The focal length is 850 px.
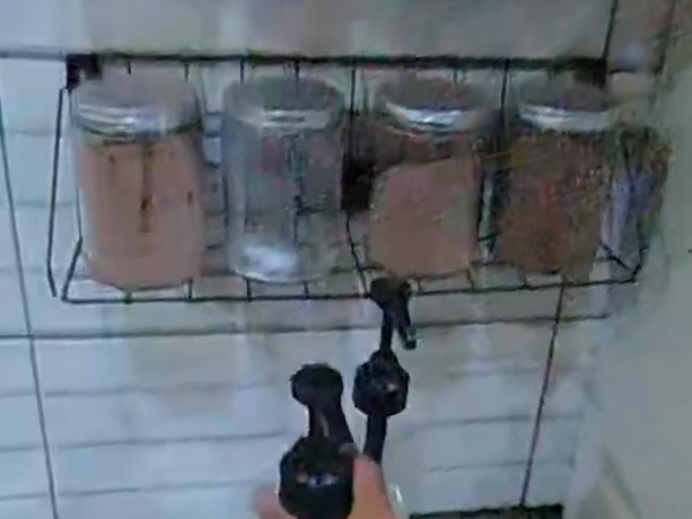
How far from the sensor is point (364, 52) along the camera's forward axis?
671mm

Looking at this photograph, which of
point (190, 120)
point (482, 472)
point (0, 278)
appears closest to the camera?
point (190, 120)

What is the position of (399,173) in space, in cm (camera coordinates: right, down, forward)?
(4.4, -7.1, 69.2)

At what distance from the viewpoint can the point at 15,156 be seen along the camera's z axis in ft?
2.289

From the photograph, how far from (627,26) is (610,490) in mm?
464

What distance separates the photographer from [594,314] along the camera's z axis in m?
0.826

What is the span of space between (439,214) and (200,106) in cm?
20.9

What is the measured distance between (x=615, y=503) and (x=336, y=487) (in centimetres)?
45.4

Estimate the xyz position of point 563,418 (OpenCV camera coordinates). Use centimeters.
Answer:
(23.3, 17.0, 90.0)

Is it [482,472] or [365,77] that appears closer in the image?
[365,77]

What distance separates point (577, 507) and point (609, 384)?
155mm

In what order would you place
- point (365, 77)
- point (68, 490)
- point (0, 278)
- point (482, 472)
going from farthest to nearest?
point (482, 472) > point (68, 490) > point (0, 278) > point (365, 77)

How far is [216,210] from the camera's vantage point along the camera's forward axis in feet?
2.154

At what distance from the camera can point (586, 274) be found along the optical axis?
81.4cm

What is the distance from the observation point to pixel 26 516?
867mm

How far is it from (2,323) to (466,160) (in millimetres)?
432

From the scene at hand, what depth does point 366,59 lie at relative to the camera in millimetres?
674

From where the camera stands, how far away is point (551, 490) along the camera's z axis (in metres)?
0.940

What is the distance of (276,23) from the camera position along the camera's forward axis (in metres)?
0.665

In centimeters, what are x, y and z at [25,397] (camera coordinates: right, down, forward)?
(-30.1, 13.0, 80.5)

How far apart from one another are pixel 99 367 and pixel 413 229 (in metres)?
0.333

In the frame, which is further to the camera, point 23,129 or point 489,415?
point 489,415

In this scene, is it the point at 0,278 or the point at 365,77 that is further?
the point at 0,278
